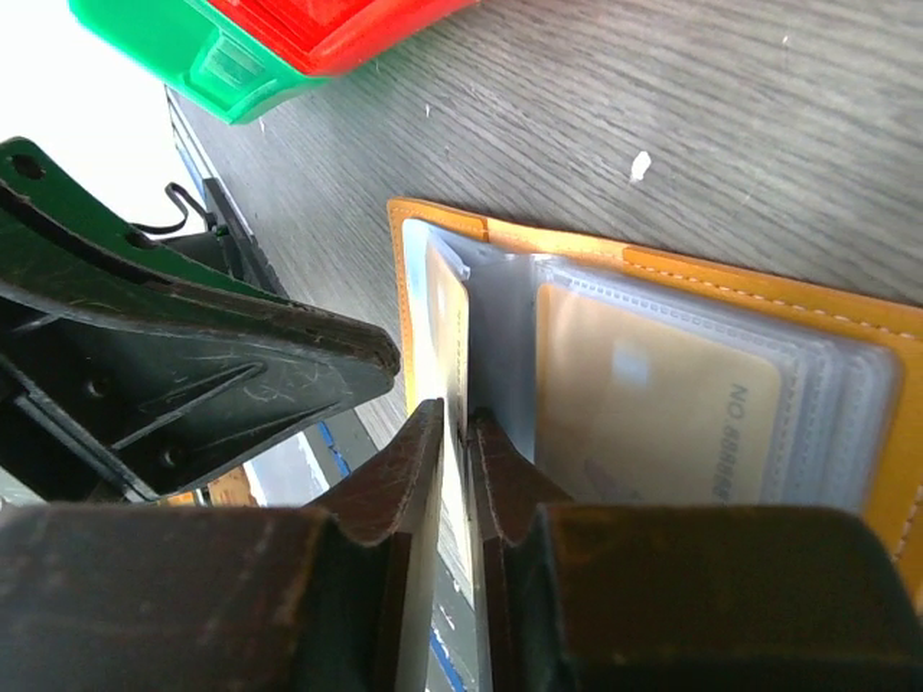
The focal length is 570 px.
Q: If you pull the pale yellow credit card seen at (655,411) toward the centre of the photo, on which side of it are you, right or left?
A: Left
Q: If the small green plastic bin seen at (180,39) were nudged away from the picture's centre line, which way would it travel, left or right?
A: Left
